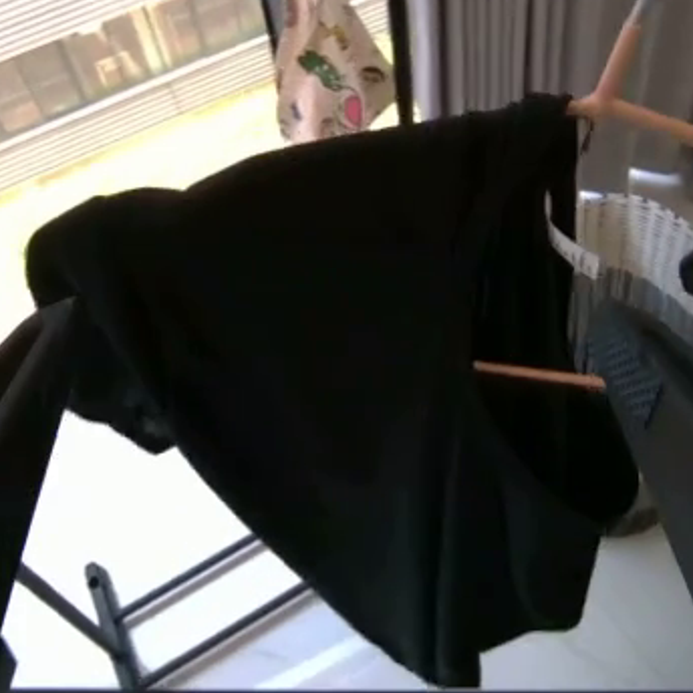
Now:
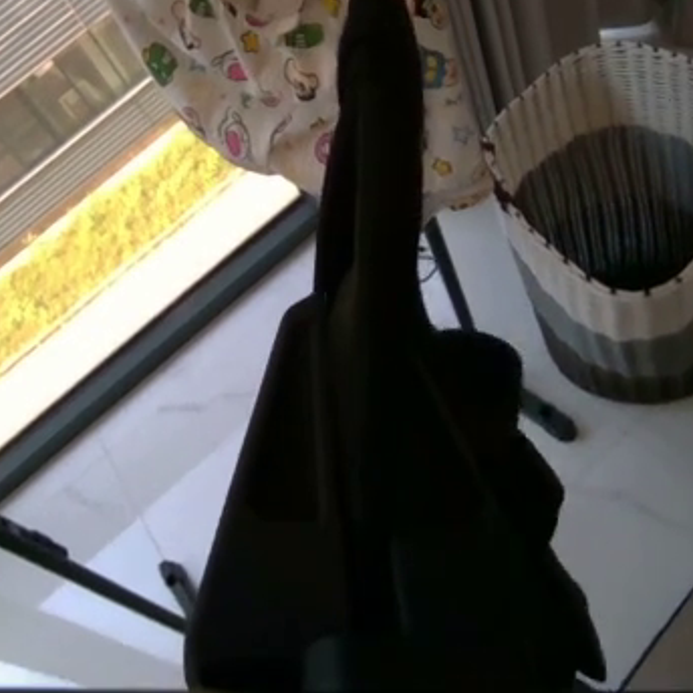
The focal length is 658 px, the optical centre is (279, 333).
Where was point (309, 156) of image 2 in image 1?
hidden
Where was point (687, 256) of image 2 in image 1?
hidden
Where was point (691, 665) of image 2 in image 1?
out of view
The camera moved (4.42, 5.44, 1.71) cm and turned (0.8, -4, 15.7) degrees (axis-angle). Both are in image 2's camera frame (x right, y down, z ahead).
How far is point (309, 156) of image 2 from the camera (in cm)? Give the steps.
In image 1: hidden, so can't triangulate
Estimated depth ≈ 62.5 cm
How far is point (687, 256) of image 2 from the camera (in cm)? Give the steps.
In image 1: hidden, so can't triangulate
Estimated depth ≈ 87.6 cm
